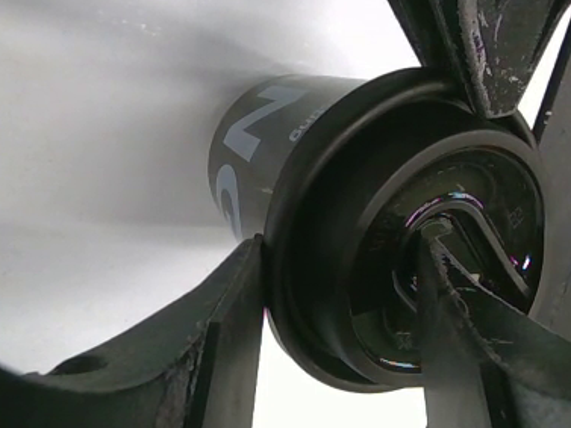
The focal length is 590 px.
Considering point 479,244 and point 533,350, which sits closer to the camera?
point 533,350

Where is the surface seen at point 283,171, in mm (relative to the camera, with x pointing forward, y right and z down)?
(136, 0, -10)

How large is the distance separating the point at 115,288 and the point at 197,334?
5.80 inches

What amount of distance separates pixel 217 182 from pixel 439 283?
104mm

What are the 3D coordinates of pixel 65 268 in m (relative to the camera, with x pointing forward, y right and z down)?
(0.217, -0.076, 0.019)

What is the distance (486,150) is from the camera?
0.442 ft

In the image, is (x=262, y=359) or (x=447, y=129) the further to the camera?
(x=262, y=359)

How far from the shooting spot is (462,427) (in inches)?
3.42

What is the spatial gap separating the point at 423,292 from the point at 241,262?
40 mm

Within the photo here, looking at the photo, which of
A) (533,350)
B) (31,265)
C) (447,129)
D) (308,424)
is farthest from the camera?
(308,424)

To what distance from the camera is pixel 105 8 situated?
0.191m

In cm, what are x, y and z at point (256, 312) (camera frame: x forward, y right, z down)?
(13.1, -0.6, 2.1)

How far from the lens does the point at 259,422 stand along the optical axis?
279 mm

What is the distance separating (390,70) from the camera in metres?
0.239

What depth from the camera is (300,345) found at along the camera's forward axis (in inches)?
5.75

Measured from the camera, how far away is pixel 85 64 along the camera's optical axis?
0.639ft

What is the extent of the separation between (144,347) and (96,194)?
0.137 meters

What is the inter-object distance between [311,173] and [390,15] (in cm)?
12.6

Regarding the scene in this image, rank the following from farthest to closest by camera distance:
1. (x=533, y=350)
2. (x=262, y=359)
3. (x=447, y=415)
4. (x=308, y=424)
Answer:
1. (x=308, y=424)
2. (x=262, y=359)
3. (x=447, y=415)
4. (x=533, y=350)

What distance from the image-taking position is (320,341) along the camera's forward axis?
14.5 centimetres

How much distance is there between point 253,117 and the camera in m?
0.182

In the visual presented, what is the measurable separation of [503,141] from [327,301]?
0.056m

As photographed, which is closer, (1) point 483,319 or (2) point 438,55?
(1) point 483,319
